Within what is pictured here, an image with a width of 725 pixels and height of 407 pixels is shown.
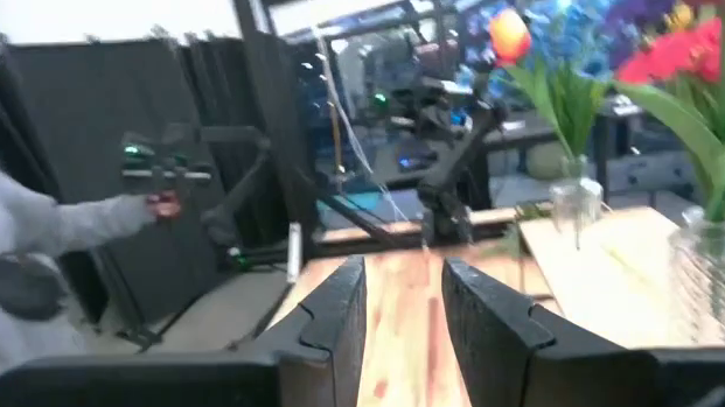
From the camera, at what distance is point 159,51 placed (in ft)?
8.101

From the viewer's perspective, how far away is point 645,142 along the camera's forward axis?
9.488 feet

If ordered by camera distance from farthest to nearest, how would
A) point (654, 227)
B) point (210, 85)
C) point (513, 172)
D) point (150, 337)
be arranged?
1. point (513, 172)
2. point (210, 85)
3. point (150, 337)
4. point (654, 227)

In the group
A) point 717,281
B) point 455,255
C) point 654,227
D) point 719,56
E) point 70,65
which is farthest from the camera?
point 70,65

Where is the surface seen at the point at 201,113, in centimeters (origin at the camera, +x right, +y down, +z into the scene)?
(-114.4, -64.0, 271.9)

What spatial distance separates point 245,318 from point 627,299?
227.1 centimetres

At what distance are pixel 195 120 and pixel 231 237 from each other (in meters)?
1.910

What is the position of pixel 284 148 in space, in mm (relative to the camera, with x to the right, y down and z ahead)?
(-187, -132, 918)

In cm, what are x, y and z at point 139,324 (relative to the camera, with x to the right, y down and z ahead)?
(-142.2, 77.5, 243.6)

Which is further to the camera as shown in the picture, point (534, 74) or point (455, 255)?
point (455, 255)

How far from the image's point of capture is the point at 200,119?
269.8 cm

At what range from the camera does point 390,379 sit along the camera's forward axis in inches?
21.81

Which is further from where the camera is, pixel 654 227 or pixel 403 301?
pixel 403 301

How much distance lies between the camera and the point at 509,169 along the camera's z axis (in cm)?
354.2

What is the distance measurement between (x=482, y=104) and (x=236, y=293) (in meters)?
2.326

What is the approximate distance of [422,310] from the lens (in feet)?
2.290

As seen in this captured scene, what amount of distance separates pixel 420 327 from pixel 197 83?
2.644m

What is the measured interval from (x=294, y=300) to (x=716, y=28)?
78.0 cm

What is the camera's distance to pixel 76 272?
2479mm

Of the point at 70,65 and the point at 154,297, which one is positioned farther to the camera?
the point at 154,297

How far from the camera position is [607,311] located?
1.240 ft

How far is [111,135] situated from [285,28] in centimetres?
210.6

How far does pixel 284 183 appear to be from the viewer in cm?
94.4
